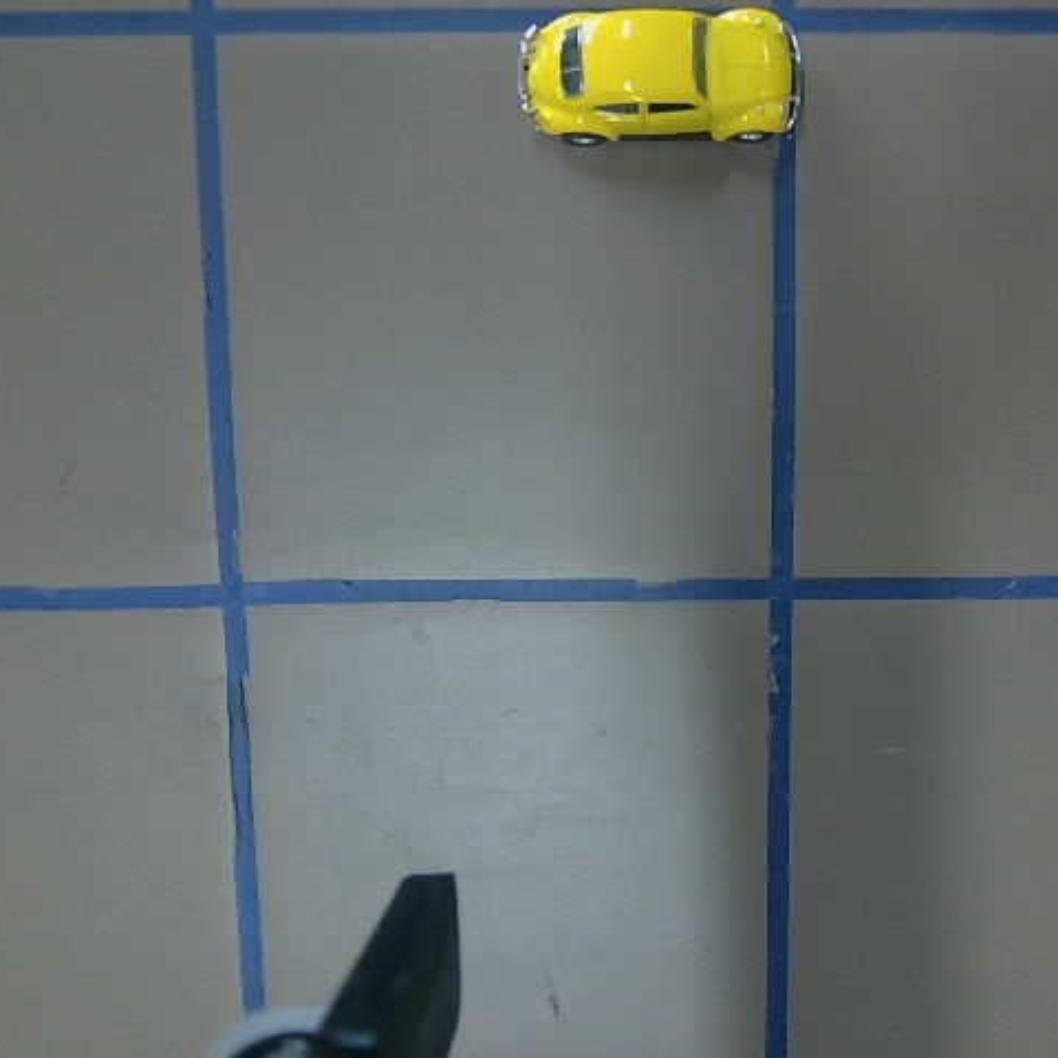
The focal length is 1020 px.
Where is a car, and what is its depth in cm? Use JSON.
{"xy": [644, 71], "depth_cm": 39.4}
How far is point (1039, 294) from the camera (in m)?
0.439
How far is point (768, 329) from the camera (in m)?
0.440
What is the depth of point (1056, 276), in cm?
43.8
